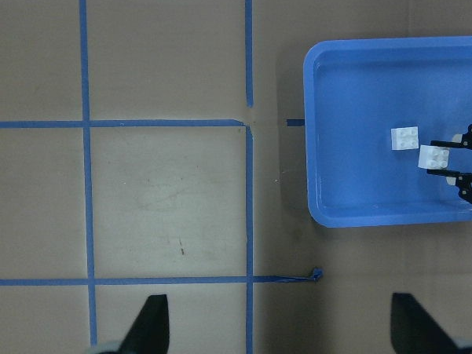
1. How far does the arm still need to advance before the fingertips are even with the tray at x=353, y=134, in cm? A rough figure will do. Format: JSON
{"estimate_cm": 39}
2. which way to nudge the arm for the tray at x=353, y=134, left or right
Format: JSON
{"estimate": "right"}
